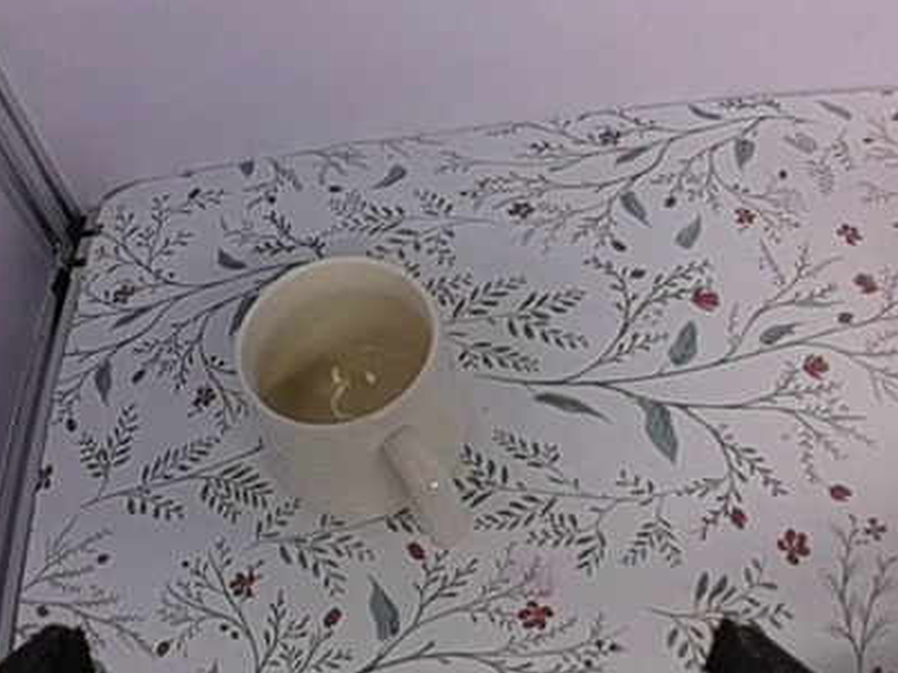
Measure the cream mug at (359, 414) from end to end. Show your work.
Actual size ≈ 12.0 cm
Edges: (315, 264), (388, 513)
Size in the image = √((388 - 315)² + (513 - 264)²) = 259 px
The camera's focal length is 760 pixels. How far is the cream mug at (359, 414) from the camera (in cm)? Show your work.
Depth = focal length × actual size / size in the image = 760 × 12.0 / 259 = 35.2 cm
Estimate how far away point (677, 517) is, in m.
0.333
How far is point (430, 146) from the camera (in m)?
0.517
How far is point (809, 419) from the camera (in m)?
0.351
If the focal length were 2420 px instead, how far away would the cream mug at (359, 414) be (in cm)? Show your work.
Depth = focal length × actual size / size in the image = 2420 × 12.0 / 259 = 112.1 cm
